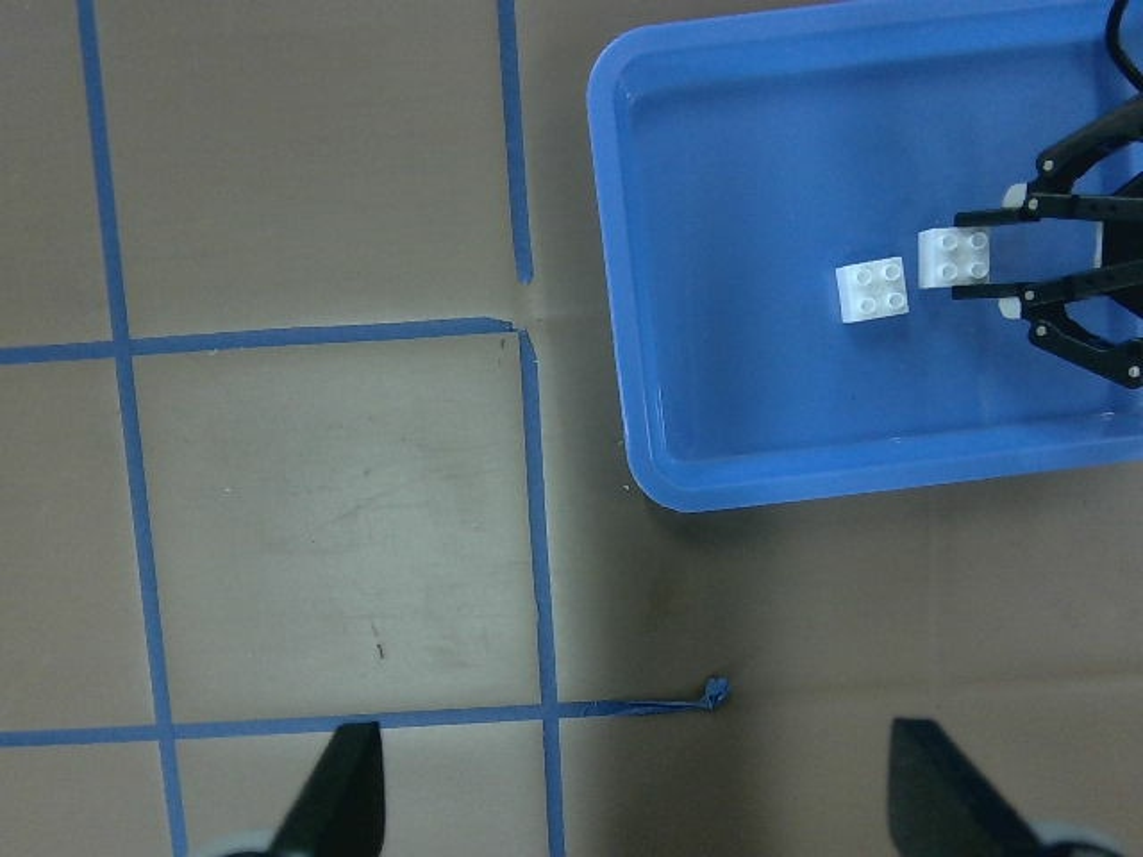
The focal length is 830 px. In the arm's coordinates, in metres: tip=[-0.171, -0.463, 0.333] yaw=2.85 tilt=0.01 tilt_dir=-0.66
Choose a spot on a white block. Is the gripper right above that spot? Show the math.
White block: pixel (870, 286)
Where the gripper would land: (601, 468)
Error right in the picture: about 0.152 m
Error up in the picture: about 0.105 m
Picture right, in the arm's axes = (cos(yaw), sin(yaw)) = (cos(2.85), sin(2.85)) = (-0.958, 0.287)
Picture up, in the arm's axes = (-sin(yaw), cos(yaw)) = (-0.287, -0.958)
Move = error right * picture right + error up * picture up = 0.152 * (-0.958, 0.287) + 0.105 * (-0.287, -0.958) = (-0.176, -0.057) m
New position = tip + move = (-0.171, -0.463) + (-0.176, -0.057) = (-0.347, -0.520) m
Distance to move = sqrt((-0.176)^2 + (-0.057)^2) = 0.185 m
Lined up (within 0.02 m)? 0.185 >= 0.02, so no
